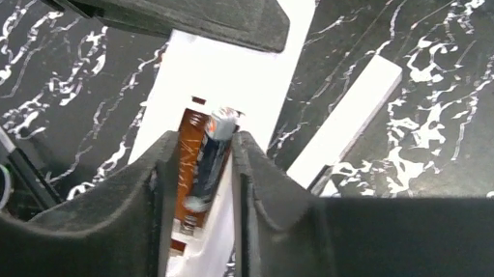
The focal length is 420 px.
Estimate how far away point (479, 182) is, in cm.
32.0
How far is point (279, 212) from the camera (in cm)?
7.6
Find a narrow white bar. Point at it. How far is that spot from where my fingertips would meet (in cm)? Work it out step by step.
Where the fingertips would meet: pixel (202, 139), depth ≈ 14.9 cm
Narrow white bar: pixel (362, 102), depth ≈ 34.4 cm
Ahead = object depth − fingertip depth = 34.4 − 14.9 = 19.5 cm
Right of the fingertips ≈ 12.0 cm
Down from the fingertips ≈ -0.7 cm
Straight-line distance = √(ahead² + right² + down²) = √(19.5² + 12.0² + (-0.7)²) = 22.9 cm
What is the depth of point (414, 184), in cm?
33.6
